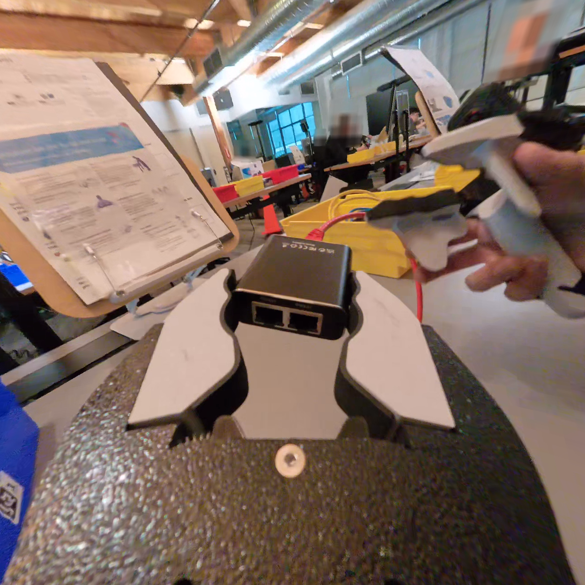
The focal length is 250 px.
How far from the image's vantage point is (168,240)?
1.480 ft

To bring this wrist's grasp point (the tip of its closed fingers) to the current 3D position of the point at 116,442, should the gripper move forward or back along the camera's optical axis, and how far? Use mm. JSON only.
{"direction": "back", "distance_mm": 88}

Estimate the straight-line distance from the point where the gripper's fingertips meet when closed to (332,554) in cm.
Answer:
11.7

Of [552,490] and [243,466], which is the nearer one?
[243,466]

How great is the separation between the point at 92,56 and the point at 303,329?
698.5 centimetres

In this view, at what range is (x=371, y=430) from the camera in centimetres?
6.8

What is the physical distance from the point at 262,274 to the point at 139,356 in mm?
60

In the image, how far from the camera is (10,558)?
0.184m

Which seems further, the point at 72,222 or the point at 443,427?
the point at 72,222

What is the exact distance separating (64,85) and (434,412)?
28.10 inches

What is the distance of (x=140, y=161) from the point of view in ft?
1.529

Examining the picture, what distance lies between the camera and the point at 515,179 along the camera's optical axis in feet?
0.433

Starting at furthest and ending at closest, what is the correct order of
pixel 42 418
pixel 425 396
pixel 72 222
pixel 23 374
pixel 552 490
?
1. pixel 23 374
2. pixel 72 222
3. pixel 42 418
4. pixel 552 490
5. pixel 425 396

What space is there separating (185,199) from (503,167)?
0.506 meters

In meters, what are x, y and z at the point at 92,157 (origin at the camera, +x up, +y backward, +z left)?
(0.233, -0.422, 0.345)

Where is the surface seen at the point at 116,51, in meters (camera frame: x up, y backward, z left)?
(3.947, -4.012, 2.876)

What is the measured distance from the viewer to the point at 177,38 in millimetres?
4450

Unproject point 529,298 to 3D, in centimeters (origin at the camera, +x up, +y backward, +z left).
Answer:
(-0.4, -18.1, -17.5)

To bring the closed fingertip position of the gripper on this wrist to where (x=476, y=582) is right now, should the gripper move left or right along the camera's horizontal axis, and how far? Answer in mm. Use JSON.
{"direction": "right", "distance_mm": 27}

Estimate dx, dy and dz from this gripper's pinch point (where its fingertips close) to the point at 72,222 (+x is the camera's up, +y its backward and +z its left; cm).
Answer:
(9.7, -23.7, 34.0)

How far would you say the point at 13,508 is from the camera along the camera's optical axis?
0.210 m

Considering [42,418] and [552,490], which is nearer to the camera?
[552,490]

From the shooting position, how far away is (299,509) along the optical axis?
0.043 m

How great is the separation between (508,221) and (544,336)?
0.554 feet

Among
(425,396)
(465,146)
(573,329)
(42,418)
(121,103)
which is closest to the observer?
(425,396)

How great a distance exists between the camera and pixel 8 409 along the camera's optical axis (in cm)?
27.1

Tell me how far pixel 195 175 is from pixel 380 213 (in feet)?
1.570
